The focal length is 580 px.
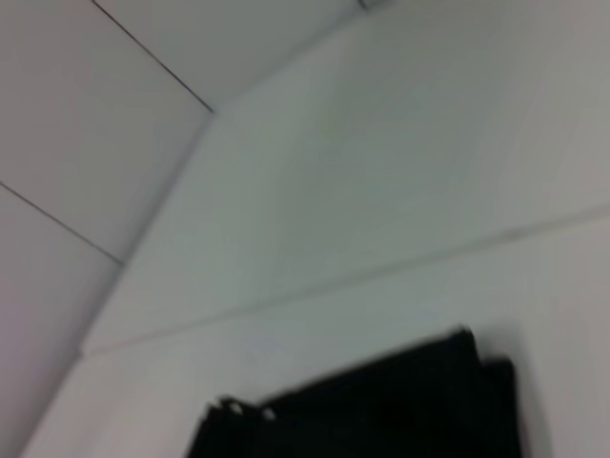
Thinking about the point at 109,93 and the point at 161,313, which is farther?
the point at 109,93

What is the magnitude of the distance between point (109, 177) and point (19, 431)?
0.424m

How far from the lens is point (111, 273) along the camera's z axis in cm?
98.0

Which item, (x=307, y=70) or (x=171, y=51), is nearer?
(x=307, y=70)

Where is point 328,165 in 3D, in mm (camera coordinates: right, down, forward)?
(21, -75, 663)

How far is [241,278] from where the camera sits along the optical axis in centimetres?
63.9

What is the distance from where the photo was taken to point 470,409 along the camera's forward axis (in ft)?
1.073

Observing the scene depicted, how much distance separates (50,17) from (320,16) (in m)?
0.454

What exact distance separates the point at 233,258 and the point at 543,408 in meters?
0.442

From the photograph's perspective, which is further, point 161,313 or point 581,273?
point 161,313

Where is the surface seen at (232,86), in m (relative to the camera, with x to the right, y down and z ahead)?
(-0.153, -0.282, 1.130)

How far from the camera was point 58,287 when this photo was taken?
91.1 cm

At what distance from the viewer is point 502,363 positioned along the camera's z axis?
13.23 inches

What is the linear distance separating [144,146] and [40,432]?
520 mm

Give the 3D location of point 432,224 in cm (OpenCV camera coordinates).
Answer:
(9.8, -0.5, 46.4)

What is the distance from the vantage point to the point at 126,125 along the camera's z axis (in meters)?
1.050

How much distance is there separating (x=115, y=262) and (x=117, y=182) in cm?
14.2

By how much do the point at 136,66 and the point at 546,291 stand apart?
93.8 cm

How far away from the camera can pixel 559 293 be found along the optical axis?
0.342m

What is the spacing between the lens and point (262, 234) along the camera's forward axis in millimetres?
671

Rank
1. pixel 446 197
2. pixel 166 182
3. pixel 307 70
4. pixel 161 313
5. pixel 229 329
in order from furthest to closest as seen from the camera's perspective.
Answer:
1. pixel 166 182
2. pixel 307 70
3. pixel 161 313
4. pixel 229 329
5. pixel 446 197

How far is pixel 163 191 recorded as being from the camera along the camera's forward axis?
1084mm

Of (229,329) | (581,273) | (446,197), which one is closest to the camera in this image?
(581,273)
